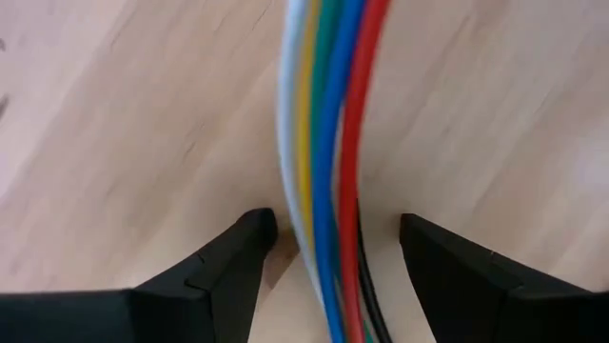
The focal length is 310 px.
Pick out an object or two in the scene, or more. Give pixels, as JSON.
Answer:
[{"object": "cables", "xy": [324, 143]}]

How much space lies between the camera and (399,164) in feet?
0.294

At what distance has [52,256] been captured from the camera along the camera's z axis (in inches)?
3.41

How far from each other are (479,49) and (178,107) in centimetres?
8.4

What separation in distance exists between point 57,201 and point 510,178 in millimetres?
131

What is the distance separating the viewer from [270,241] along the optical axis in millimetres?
90

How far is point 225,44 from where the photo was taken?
0.261ft

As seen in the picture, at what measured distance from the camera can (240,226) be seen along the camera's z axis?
3.11 inches

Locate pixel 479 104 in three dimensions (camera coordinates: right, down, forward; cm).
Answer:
(4.9, -2.0, 8.8)

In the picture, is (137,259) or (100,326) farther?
(137,259)

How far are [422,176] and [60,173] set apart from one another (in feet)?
0.332

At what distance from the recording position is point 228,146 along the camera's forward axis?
0.085m

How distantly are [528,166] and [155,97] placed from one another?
0.358 feet

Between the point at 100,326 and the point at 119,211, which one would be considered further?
the point at 119,211

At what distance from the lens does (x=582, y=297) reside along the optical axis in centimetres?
4.4

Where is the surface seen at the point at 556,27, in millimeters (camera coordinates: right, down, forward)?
(71, -42, 87)

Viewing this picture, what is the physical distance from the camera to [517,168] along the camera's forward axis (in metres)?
0.093
